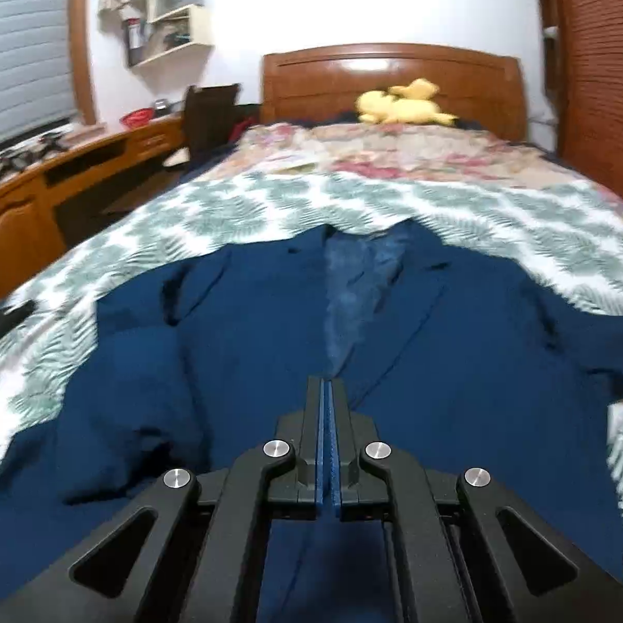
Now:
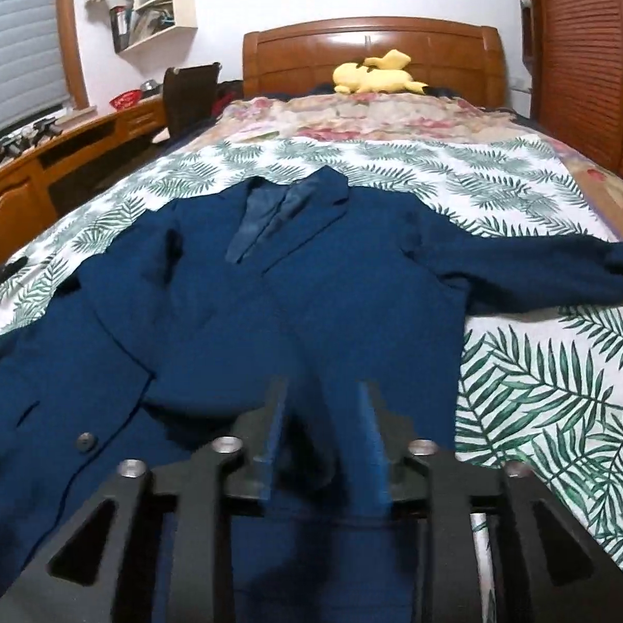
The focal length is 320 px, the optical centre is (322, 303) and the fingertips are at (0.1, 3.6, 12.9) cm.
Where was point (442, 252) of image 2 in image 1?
[579, 341]
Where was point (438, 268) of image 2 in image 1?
[583, 363]
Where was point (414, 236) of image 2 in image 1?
[542, 321]
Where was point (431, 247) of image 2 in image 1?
[568, 337]
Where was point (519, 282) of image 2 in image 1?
out of view
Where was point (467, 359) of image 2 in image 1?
[611, 451]
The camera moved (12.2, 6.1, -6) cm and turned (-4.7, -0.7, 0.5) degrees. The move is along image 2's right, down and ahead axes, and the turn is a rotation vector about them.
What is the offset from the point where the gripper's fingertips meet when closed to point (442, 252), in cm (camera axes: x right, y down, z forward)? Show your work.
Match in image 1: (579, 341)
Lens distortion: too large to triangulate
Depth ≈ 27.3 cm
Right of the camera ≈ 10.9 cm
Down from the camera ≈ -4.6 cm
Offset = (right, down, depth) − fingertips = (10.9, -4.6, 27.3) − (0.1, 3.6, 12.9) = (10.8, -8.2, 14.4) cm
Between the fingers? no
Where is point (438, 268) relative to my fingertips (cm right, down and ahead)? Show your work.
Match in image 1: (583, 363)
Lens distortion: too large to triangulate
Depth ≈ 25.9 cm
Right of the camera ≈ 10.0 cm
Down from the camera ≈ -3.0 cm
Offset = (right, down, depth) − fingertips = (10.0, -3.0, 25.9) − (0.1, 3.6, 12.9) = (9.9, -6.6, 13.0) cm
Between the fingers? no
